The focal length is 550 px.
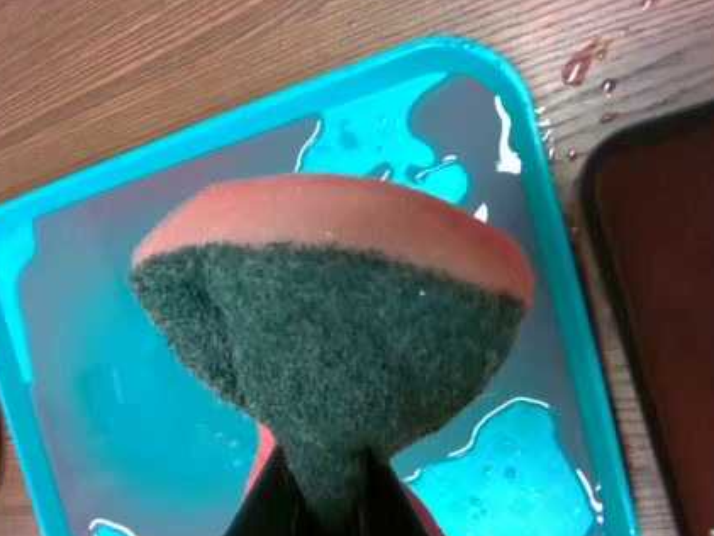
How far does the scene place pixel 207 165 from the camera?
0.33 m

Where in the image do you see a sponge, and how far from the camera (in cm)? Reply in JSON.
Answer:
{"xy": [331, 329], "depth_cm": 7.4}

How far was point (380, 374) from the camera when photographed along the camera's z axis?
0.250 feet

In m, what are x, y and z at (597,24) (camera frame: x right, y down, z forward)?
(0.110, -0.112, 0.255)

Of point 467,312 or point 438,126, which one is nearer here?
point 467,312

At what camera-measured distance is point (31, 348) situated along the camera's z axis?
404 millimetres

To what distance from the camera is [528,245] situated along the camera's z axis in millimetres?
279

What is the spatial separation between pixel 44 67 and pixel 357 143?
0.23 metres

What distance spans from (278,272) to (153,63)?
313mm

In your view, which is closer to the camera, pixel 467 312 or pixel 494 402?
pixel 467 312

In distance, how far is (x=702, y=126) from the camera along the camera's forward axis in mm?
247

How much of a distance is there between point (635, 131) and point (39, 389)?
42.8cm

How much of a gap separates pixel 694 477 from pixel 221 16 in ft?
1.14

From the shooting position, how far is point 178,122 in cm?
33.3

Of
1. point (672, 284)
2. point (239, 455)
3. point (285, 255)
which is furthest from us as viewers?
point (239, 455)

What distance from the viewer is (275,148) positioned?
12.37 inches

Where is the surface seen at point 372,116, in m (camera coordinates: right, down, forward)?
(0.008, -0.081, 0.293)

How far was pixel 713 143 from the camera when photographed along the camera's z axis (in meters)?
0.25
